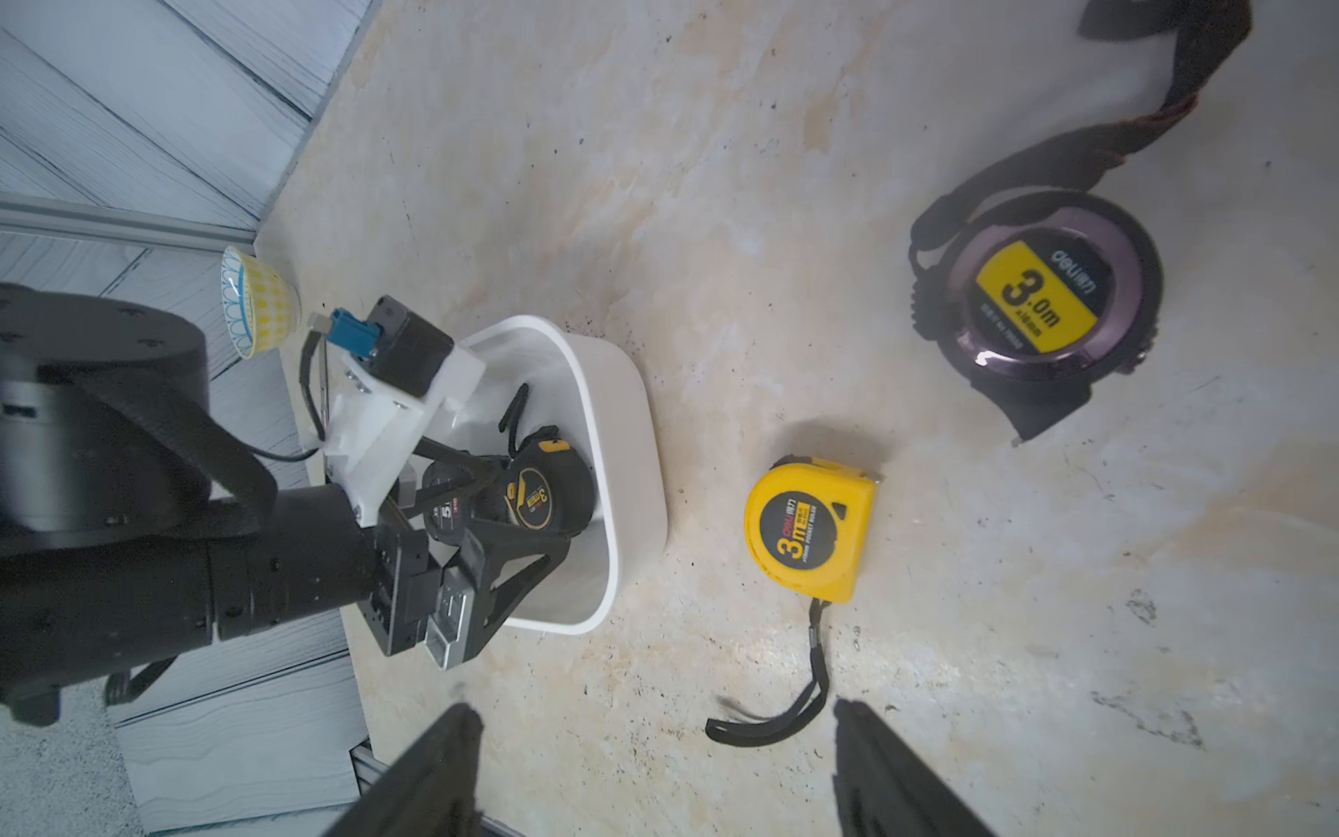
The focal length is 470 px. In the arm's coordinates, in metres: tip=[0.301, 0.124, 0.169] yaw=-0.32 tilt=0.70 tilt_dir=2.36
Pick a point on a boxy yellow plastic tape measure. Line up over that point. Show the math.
Boxy yellow plastic tape measure: pixel (811, 503)
Where the gripper would land: (855, 525)
Error right in the image ≈ -0.018 m
Error up in the image ≈ 0.007 m
Image right, in the arm's axes = (cos(yaw), sin(yaw)) = (cos(-0.32), sin(-0.32)) = (0.949, -0.315)
Image up, in the arm's axes = (-sin(yaw), cos(yaw)) = (0.315, 0.949)
Move = error right × image right + error up × image up = -0.018 × (0.949, -0.315) + 0.007 × (0.315, 0.949) = (-0.015, 0.012) m
New position = tip + move = (0.301, 0.124) + (-0.015, 0.012) = (0.286, 0.136) m
Length of the move = √((-0.015)² + 0.012²) = 0.019 m
Lined up before the move (within 0.02 m)? 0.019 < 0.02, so yes
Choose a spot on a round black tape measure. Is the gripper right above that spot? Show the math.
Round black tape measure: pixel (1039, 298)
Where the gripper would land: (855, 525)
Error right in the image ≈ 0.052 m
Error up in the image ≈ 0.084 m
Image right, in the arm's axes = (cos(yaw), sin(yaw)) = (cos(-0.32), sin(-0.32)) = (0.949, -0.315)
Image up, in the arm's axes = (-sin(yaw), cos(yaw)) = (0.315, 0.949)
Move = error right × image right + error up × image up = 0.052 × (0.949, -0.315) + 0.084 × (0.315, 0.949) = (0.076, 0.063) m
New position = tip + move = (0.301, 0.124) + (0.076, 0.063) = (0.377, 0.187) m
Length of the move = √(0.076² + 0.063²) = 0.099 m
Lined up (within 0.02 m)? 0.099 ≥ 0.02, so no
